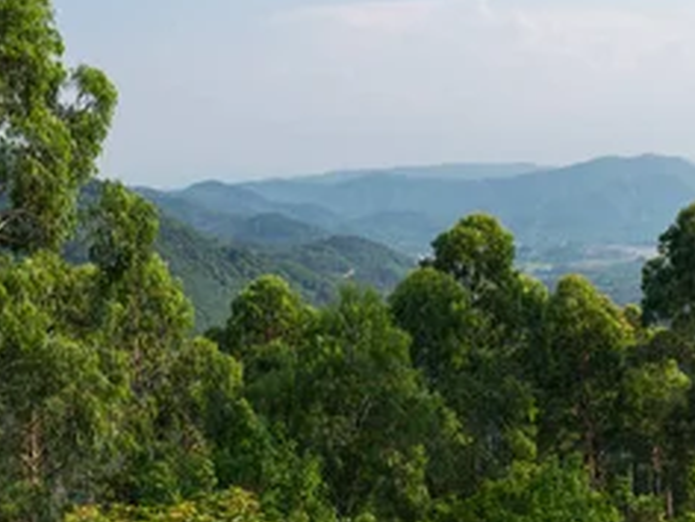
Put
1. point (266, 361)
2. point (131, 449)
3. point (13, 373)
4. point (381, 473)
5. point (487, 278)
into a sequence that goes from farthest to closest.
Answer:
1. point (487, 278)
2. point (266, 361)
3. point (381, 473)
4. point (131, 449)
5. point (13, 373)

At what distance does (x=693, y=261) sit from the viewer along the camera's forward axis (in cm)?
2619

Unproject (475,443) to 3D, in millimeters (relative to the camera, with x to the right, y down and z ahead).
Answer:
(2713, 3872, 23023)

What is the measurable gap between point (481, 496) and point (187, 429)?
402 inches

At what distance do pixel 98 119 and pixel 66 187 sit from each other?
997mm

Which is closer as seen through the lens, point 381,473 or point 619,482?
point 619,482

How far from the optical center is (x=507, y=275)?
86.6 ft

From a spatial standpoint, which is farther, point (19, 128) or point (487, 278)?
point (487, 278)

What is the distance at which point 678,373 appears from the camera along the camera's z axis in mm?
26524

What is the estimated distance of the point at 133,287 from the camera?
20.4 meters

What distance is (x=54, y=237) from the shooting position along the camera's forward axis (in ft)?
40.9

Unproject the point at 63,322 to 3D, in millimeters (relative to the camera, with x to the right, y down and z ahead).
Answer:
(-3976, 849, 14506)

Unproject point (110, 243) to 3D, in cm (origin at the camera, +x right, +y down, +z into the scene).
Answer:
(-346, -27, 1504)

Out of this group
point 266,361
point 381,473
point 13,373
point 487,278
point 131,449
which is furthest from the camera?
point 487,278

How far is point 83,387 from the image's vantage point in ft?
38.5

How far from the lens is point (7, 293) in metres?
11.2

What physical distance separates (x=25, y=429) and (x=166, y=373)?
9319mm

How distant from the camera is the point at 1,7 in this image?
37.3ft

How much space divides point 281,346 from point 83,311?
277 inches

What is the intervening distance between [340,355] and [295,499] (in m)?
4.68

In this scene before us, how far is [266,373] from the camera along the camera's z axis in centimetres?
2085

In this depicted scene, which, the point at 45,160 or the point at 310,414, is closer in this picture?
the point at 45,160

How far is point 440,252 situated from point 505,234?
1.63m
